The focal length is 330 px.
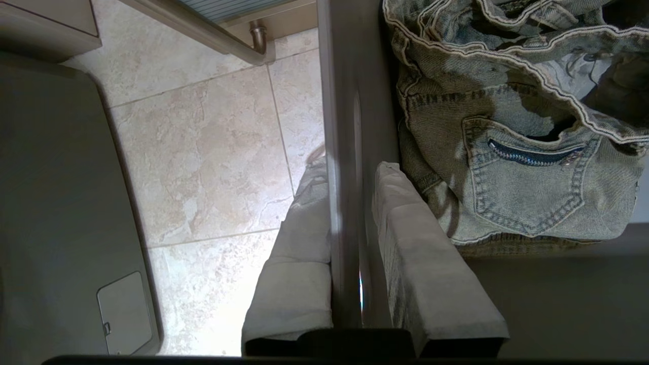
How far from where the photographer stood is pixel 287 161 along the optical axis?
0.709 metres

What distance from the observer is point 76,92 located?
28.38 inches

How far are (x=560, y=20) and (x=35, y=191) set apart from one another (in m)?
0.783

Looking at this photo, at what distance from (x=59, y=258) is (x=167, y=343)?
1.191 ft

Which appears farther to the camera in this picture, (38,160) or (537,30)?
(38,160)

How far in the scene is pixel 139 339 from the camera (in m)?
0.763

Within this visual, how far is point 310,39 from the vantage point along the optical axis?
2.223 feet

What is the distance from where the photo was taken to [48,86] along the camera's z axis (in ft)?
2.154

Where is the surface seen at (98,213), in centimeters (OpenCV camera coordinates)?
(-48.7, 5.8, 71.5)

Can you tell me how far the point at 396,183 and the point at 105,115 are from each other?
2.915 ft

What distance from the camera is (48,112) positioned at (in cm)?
64.8

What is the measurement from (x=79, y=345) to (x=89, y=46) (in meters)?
0.669

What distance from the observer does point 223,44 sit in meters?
0.529

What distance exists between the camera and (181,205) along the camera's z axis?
0.790m

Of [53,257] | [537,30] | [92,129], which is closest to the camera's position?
[537,30]

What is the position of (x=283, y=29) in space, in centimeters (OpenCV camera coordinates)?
(-7.4, -31.1, 64.4)

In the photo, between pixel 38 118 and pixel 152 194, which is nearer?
pixel 38 118

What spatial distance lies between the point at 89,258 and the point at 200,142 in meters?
0.330

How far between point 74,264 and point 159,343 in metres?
0.320

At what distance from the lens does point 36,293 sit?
56.5cm

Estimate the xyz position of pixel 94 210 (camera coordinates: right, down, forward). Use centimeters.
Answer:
(-48.9, 5.1, 70.7)

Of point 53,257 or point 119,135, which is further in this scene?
point 119,135

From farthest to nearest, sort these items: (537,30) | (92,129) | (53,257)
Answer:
(92,129) → (53,257) → (537,30)
